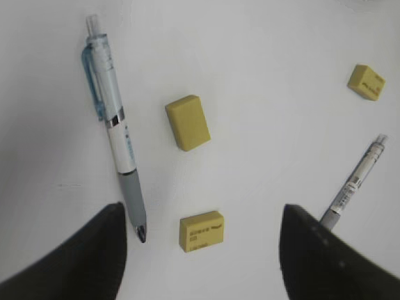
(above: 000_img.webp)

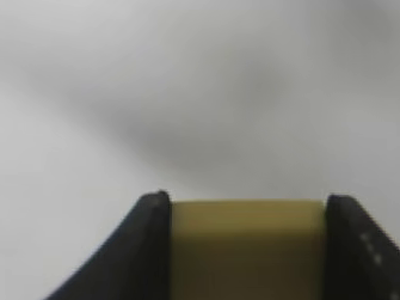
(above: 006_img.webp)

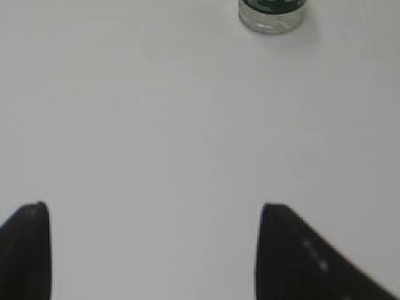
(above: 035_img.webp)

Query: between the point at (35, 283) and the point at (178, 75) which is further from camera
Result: point at (178, 75)
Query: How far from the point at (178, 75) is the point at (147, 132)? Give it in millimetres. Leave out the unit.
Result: 65
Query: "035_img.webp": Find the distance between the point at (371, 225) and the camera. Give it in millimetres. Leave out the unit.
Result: 394
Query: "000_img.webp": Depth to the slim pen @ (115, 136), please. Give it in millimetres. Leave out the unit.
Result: 204
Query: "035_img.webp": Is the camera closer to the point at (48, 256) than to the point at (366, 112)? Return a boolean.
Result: True
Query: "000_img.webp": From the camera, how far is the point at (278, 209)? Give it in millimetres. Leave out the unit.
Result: 304
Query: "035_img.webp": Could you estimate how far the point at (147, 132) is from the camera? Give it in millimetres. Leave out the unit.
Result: 433
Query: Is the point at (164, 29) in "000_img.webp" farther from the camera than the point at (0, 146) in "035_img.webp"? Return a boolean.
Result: False
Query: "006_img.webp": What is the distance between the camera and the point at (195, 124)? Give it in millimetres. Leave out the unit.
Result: 177
